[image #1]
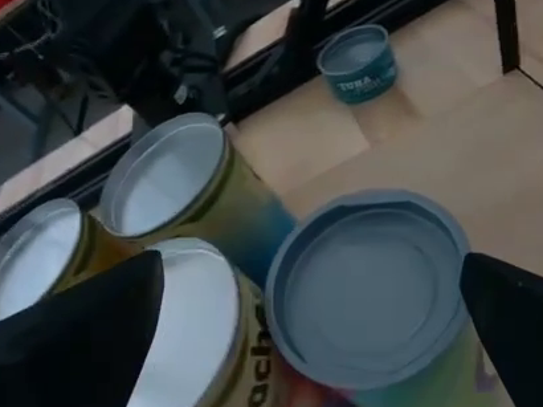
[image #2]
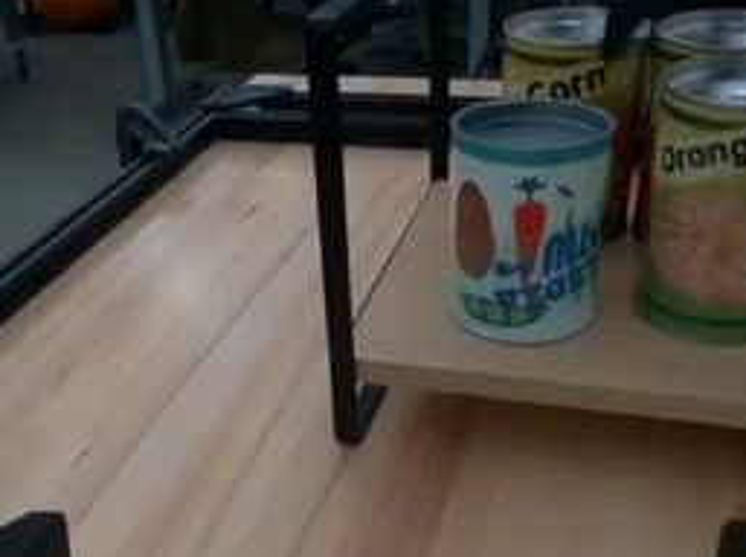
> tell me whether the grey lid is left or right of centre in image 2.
Right
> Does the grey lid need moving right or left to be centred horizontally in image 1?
Left
